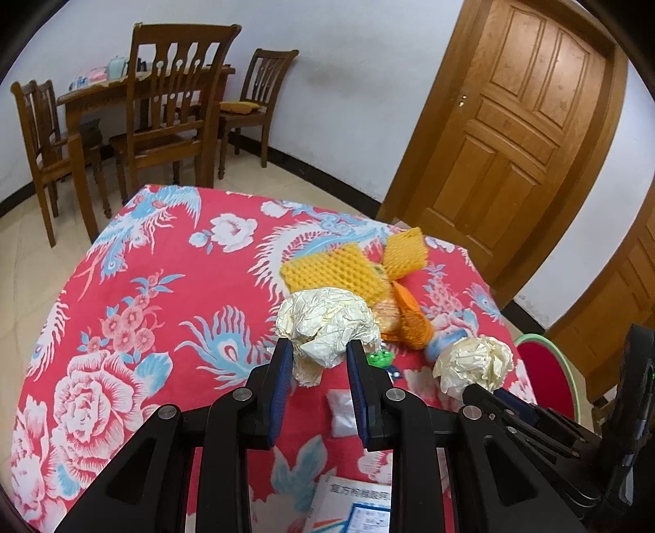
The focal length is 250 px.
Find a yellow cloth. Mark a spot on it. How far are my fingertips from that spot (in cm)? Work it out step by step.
Where the fingertips would meet: at (321, 346), depth ≈ 13.1 cm
Yellow cloth: at (344, 267), depth ≈ 24.9 cm
Ahead = object depth − fingertip depth = 24.9 − 13.1 = 11.8 cm
Right of the fingertips ≈ 2.3 cm
Down from the fingertips ≈ -4.8 cm
Straight-line distance = √(ahead² + right² + down²) = √(11.8² + 2.3² + (-4.8)²) = 12.9 cm
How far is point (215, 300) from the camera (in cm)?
21.7
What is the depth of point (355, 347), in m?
0.108
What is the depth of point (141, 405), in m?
0.133
